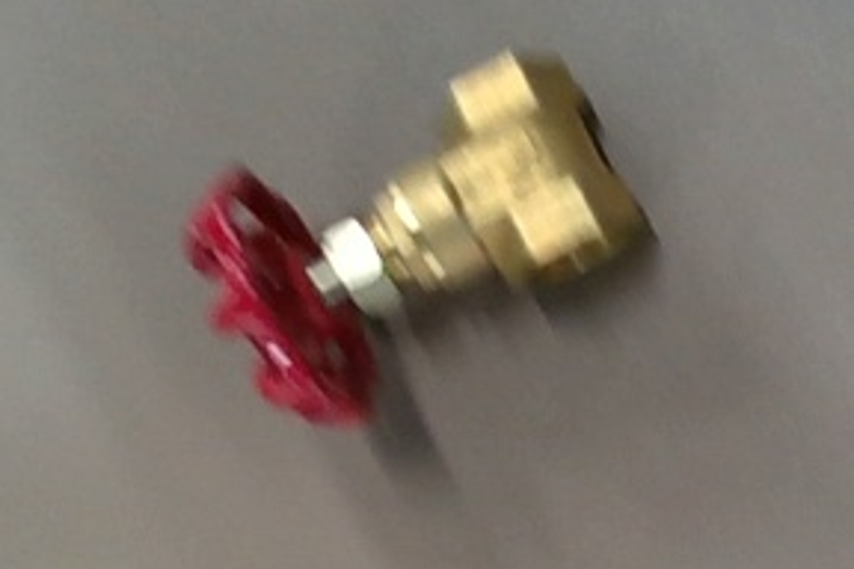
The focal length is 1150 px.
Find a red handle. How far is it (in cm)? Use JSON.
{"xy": [247, 241], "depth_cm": 20.4}
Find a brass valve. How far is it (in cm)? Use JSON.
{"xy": [520, 203], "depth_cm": 19.7}
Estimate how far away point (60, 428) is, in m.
0.283
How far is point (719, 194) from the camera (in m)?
0.209
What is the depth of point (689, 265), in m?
0.212
